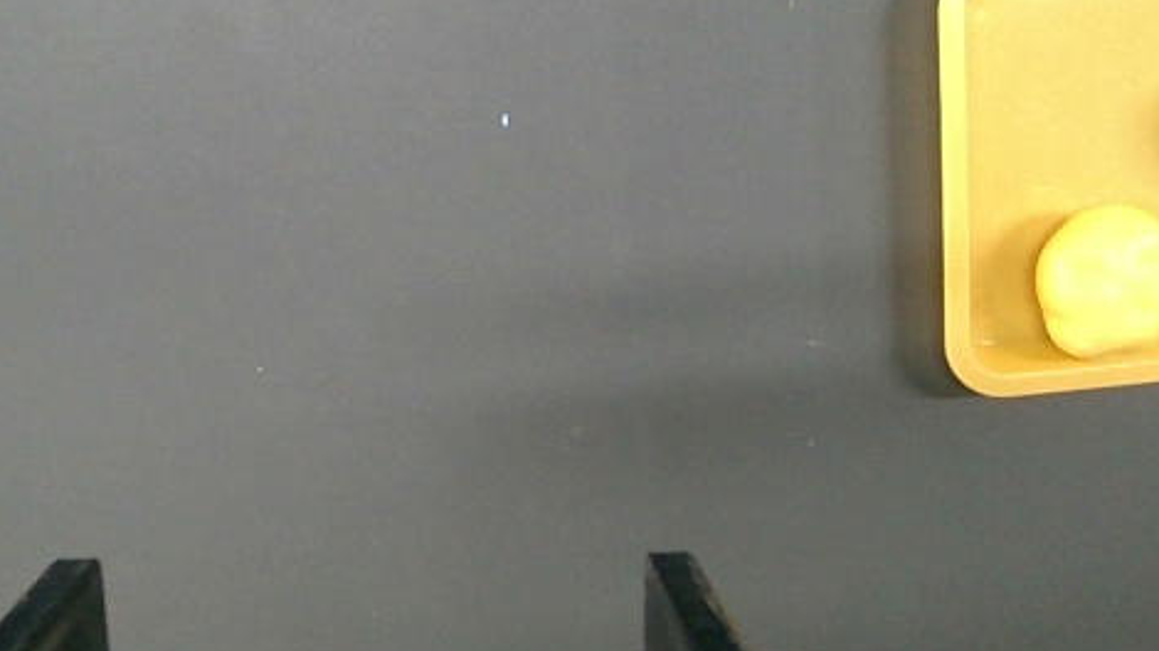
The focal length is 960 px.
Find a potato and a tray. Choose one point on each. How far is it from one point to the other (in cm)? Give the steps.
Potato: pixel (1103, 279), depth ≈ 52.6 cm
Tray: pixel (1088, 30), depth ≈ 54.4 cm
Gap across the image ≈ 14.3 cm
Depth gap = 54.4 - 52.6 = 1.8 cm
Distance = sqrt(gap across the image^2 + depth gap^2) = sqrt(14.3^2 + 1.8^2) = 14.4 cm
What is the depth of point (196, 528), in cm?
62.7
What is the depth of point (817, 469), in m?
0.603
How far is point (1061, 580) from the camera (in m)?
0.612
